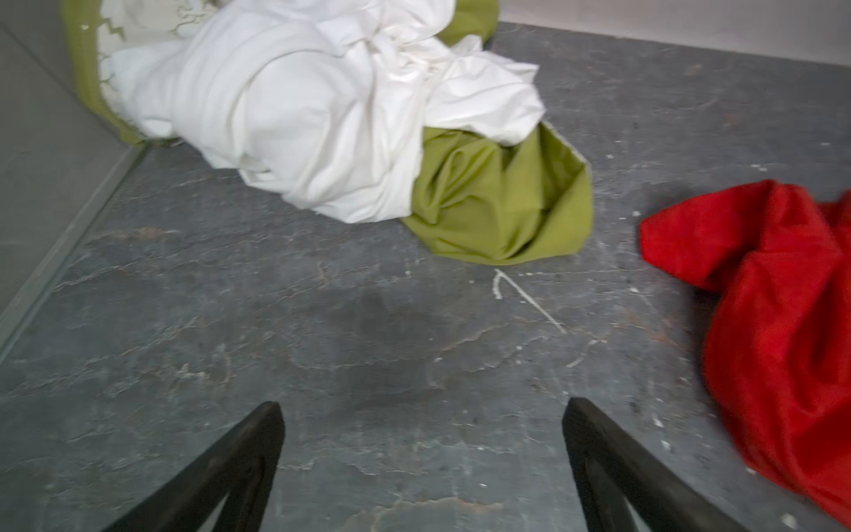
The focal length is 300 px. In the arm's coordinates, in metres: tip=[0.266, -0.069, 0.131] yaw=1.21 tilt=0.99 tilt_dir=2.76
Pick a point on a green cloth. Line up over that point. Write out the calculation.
Green cloth: at (501, 204)
Going straight down, the gripper lands at: (414, 431)
Error right in the picture ≈ 0.062 m
Error up in the picture ≈ 0.137 m
Picture right, in the arm's axes = (cos(yaw), sin(yaw)) = (cos(1.21), sin(1.21)) = (0.353, 0.936)
Picture up, in the arm's axes = (-sin(yaw), cos(yaw)) = (-0.936, 0.353)
Move = error right × picture right + error up × picture up = 0.062 × (0.353, 0.936) + 0.137 × (-0.936, 0.353) = (-0.106, 0.106) m
Goal = tip + move = (0.266, -0.069) + (-0.106, 0.106) = (0.160, 0.037) m
Length of the move = √((-0.106)² + 0.106²) = 0.150 m
Lined up before the move (within 0.02 m)? 0.150 ≥ 0.02, so no
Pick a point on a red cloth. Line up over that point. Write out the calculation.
Red cloth: at (751, 242)
Going straight down, the gripper lands at: (414, 431)
Error right in the picture ≈ 0.253 m
Error up in the picture ≈ 0.114 m
Picture right, in the arm's axes = (cos(yaw), sin(yaw)) = (cos(1.21), sin(1.21)) = (0.353, 0.936)
Picture up, in the arm's axes = (-sin(yaw), cos(yaw)) = (-0.936, 0.353)
Move = error right × picture right + error up × picture up = 0.253 × (0.353, 0.936) + 0.114 × (-0.936, 0.353) = (-0.017, 0.277) m
Goal = tip + move = (0.266, -0.069) + (-0.017, 0.277) = (0.249, 0.208) m
Length of the move = √((-0.017)² + 0.277²) = 0.278 m
Lined up before the move (within 0.02 m)? 0.278 ≥ 0.02, so no
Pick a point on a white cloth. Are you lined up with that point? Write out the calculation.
White cloth: at (302, 89)
Going straight down, the gripper lands at: (414, 431)
Error right in the picture ≈ -0.071 m
Error up in the picture ≈ 0.165 m
Picture right, in the arm's axes = (cos(yaw), sin(yaw)) = (cos(1.21), sin(1.21)) = (0.353, 0.936)
Picture up, in the arm's axes = (-sin(yaw), cos(yaw)) = (-0.936, 0.353)
Move = error right × picture right + error up × picture up = -0.071 × (0.353, 0.936) + 0.165 × (-0.936, 0.353) = (-0.180, -0.008) m
Goal = tip + move = (0.266, -0.069) + (-0.180, -0.008) = (0.086, -0.077) m
Length of the move = √((-0.180)² + (-0.008)²) = 0.180 m
Lined up (within 0.02 m)? 0.180 ≥ 0.02, so no
